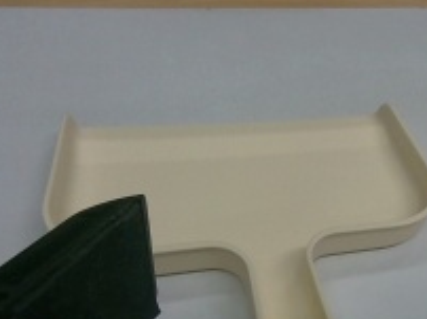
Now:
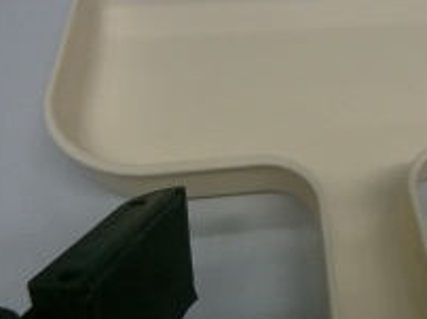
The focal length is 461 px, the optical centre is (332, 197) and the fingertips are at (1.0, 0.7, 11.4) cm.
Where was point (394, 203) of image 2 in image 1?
[299, 269]
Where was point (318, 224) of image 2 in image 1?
[247, 287]
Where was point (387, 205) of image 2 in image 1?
[295, 271]
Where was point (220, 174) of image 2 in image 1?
[176, 255]
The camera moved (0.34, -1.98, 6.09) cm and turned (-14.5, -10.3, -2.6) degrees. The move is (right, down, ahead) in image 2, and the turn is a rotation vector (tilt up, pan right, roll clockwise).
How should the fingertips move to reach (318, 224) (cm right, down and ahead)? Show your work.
In image 1: (247, 287)
Lens distortion: small
Corrected for the turn = (247, 287) rotated by (14.5, 10.3, 2.6) degrees = (331, 166)
Parallax in y = 166 - 224 = -58 px
Pixels from centre = 166 - 197 = -31 px
Depth = (focal length × move down - pixels from centre × move ahead) / parallax = (461 × (-1.98) - (-31) × 6.09) / (-58) = (-912.78 - (-188.79)) / (-58) = -723.99 / (-58) = 12.5 cm
Right of the camera = (x - centre x) × depth / focal length = (318 - 332) × 12.5 / 461 = -0.4 cm
Down from the camera = (y - centre y) × depth / focal length = (224 - 197) × 12.5 / 461 = 0.7 cm
From the fingertips = (right, down, depth) - fingertips = (-0.4, 0.7, 12.5) - (1.0, 0.7, 11.4) = (-1.4, 0.0, 1.1) cm
Would closing now pinch that exact spot? maybe
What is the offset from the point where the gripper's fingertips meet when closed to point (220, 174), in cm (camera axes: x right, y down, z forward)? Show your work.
In image 1: (176, 255)
Lens distortion: small
Corrected for the turn = (176, 255) rotated by (14.5, 10.3, 2.6) degrees = (264, 132)
Parallax in x = 264 - 220 = 44 px
Pixels from centre = 264 - 332 = -68 px
Depth = (focal length × move right - pixels from centre × move ahead) / parallax = (461 × 0.34 - (-68) × 6.09) / 44 = (156.74 - (-414.12)) / 44 = 570.86 / 44 = 13.0 cm
Right of the camera = (x - centre x) × depth / focal length = (220 - 332) × 13.0 / 461 = -3.2 cm
Down from the camera = (y - centre y) × depth / focal length = (174 - 197) × 13.0 / 461 = -0.6 cm
From the fingertips = (right, down, depth) - fingertips = (-3.2, -0.6, 13.0) - (1.0, 0.7, 11.4) = (-4.2, -1.3, 1.6) cm
Would closing now pinch that exact spot? no
